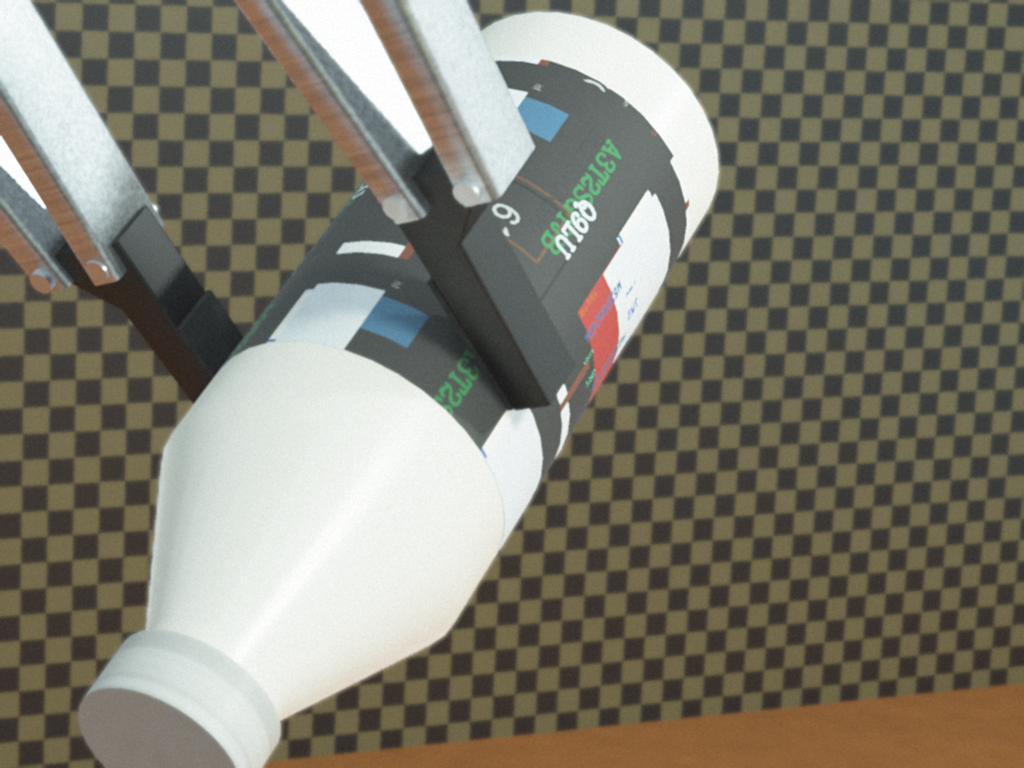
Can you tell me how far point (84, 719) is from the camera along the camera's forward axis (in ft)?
1.403

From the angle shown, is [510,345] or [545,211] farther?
[545,211]

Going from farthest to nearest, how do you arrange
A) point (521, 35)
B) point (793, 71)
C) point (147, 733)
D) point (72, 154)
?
point (793, 71)
point (521, 35)
point (72, 154)
point (147, 733)

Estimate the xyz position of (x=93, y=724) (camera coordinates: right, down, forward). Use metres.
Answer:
(-0.067, 0.055, 0.427)

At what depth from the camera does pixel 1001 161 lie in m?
3.771

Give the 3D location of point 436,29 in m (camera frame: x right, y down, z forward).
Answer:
(-0.012, -0.054, 0.408)

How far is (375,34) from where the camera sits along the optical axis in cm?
42.8

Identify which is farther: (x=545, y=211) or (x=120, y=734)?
(x=545, y=211)

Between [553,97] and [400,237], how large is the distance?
4.8 cm

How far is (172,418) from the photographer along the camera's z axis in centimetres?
330.7

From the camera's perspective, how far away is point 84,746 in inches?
131.44

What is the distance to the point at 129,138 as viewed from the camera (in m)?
3.216

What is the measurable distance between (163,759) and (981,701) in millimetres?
3540

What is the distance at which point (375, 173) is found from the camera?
1.402 ft

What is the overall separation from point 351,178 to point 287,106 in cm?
12.7

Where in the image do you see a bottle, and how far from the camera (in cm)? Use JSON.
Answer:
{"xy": [394, 419], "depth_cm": 44.1}

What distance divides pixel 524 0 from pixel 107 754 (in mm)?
3026

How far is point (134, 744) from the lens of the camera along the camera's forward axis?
0.426m
